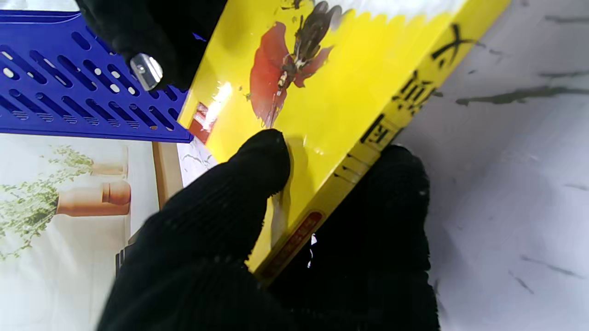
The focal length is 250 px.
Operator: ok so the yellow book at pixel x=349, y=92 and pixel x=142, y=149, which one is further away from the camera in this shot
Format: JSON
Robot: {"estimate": "pixel x=142, y=149"}
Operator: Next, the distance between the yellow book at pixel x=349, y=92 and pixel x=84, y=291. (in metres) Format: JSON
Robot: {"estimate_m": 0.572}
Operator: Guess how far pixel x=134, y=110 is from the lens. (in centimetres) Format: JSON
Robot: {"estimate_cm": 34.2}
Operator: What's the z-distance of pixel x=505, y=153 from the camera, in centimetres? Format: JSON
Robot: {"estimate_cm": 7.5}
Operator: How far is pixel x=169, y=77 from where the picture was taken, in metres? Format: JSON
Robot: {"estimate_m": 0.112}
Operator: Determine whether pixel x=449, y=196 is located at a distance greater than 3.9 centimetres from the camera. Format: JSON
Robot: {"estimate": true}
